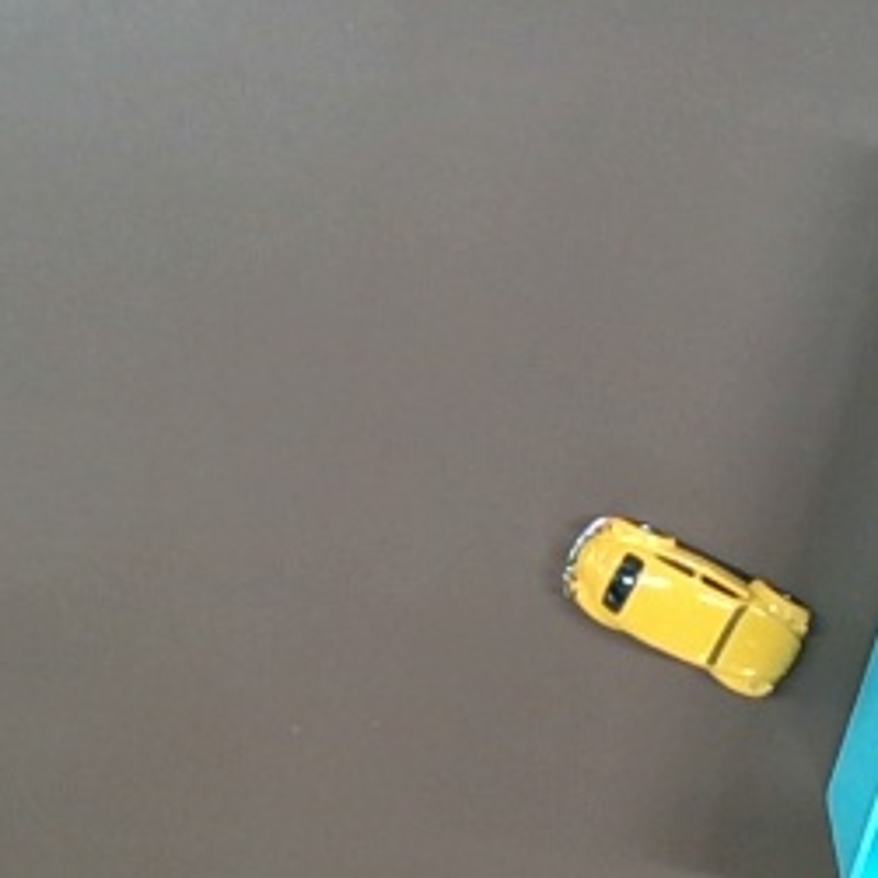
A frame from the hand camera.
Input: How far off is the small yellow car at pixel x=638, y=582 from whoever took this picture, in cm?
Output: Roughly 58.0 cm.
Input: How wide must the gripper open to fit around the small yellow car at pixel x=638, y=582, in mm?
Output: Around 44 mm across.
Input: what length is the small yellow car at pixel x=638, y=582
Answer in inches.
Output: It's about 4.3 in long.
